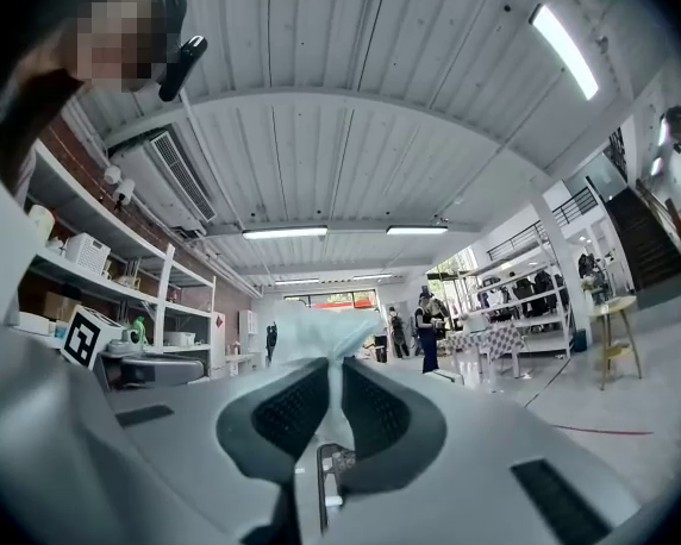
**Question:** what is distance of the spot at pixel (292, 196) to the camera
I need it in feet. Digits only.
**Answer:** 7.6

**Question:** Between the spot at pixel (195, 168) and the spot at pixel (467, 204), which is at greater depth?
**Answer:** spot at pixel (467, 204)

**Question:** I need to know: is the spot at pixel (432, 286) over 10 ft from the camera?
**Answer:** yes

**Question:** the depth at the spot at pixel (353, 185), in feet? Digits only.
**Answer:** 7.4

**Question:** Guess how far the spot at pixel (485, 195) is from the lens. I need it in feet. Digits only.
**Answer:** 8.1

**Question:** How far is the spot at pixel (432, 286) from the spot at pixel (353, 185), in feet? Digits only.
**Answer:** 14.9

